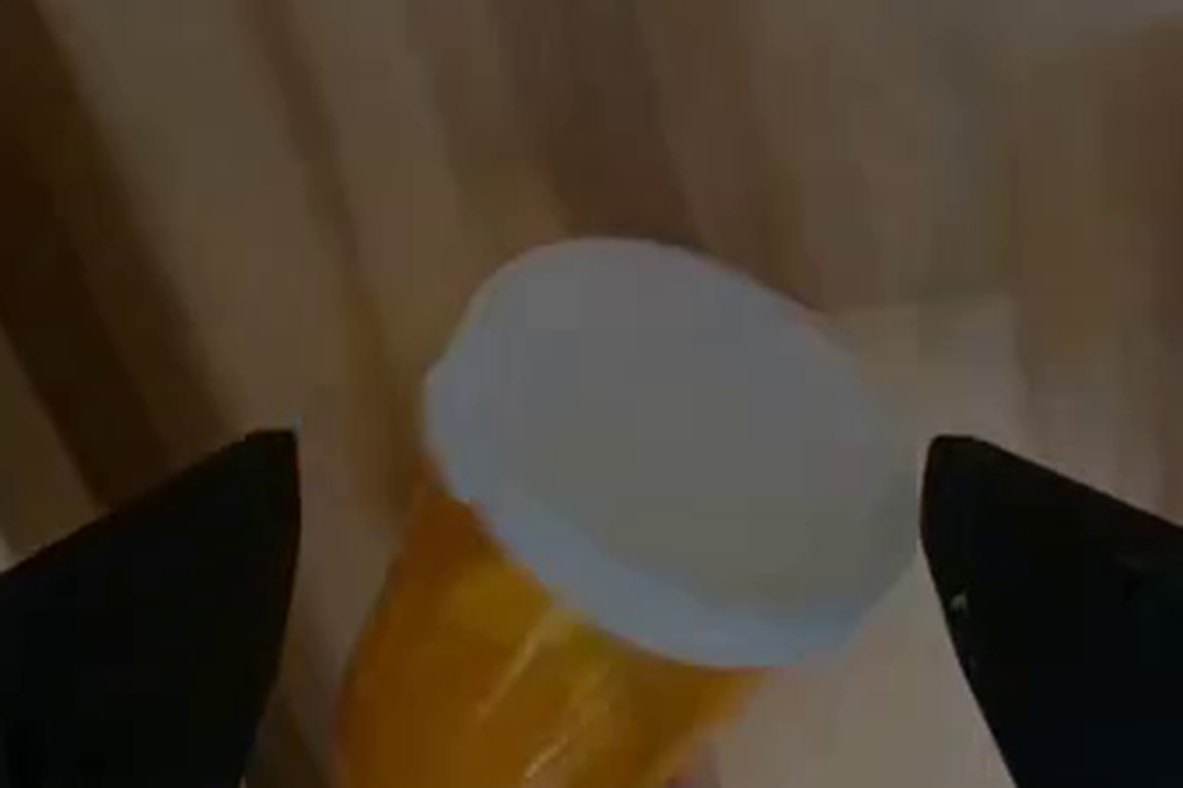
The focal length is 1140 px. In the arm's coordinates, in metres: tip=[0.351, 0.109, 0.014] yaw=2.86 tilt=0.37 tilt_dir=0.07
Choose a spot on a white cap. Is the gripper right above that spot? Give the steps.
White cap: pixel (610, 548)
Where the gripper would land: (637, 499)
Error right in the image ≈ 0.002 m
Error up in the image ≈ 0.007 m, after correcting for the viewing angle (in raw pixels, the point is below the landing spot)
Image right, in the arm's axes = (cos(yaw), sin(yaw)) = (cos(2.86), sin(2.86)) = (-0.961, 0.278)
Image up, in the arm's axes = (-sin(yaw), cos(yaw)) = (-0.278, -0.961)
Move = error right × image right + error up × image up = 0.002 × (-0.961, 0.278) + 0.007 × (-0.278, -0.961) = (-0.004, -0.006) m
New position = tip + move = (0.351, 0.109) + (-0.004, -0.006) = (0.347, 0.103) m
Distance to move = √((-0.004)² + (-0.006)²) = 0.007 m
Lined up (within 0.02 m)? 0.007 < 0.02, so yes
